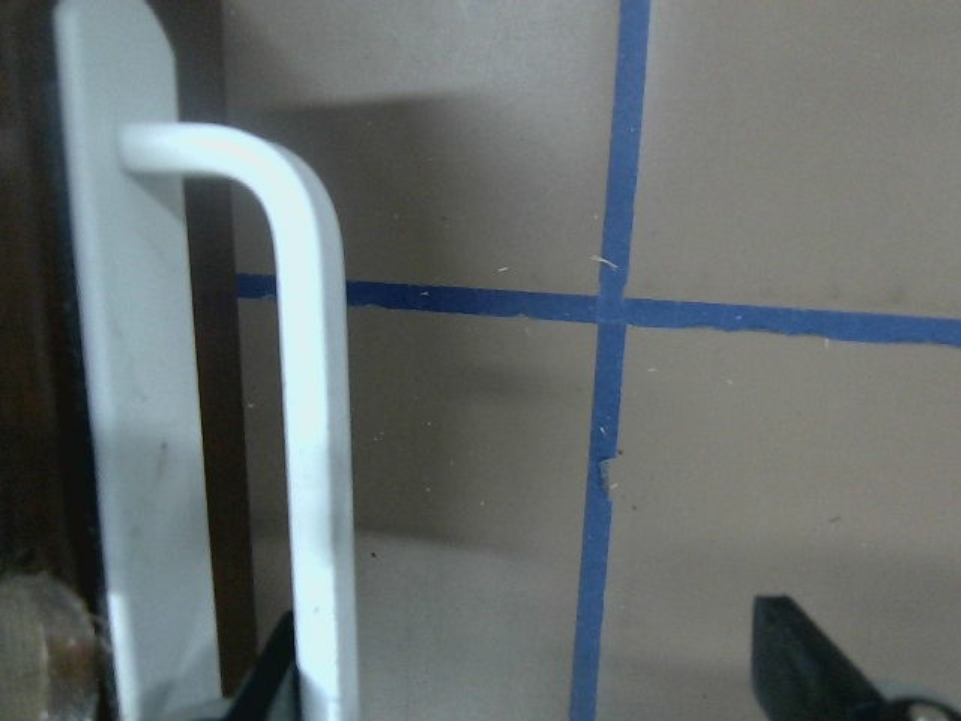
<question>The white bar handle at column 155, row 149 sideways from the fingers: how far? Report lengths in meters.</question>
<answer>left 0.074</answer>
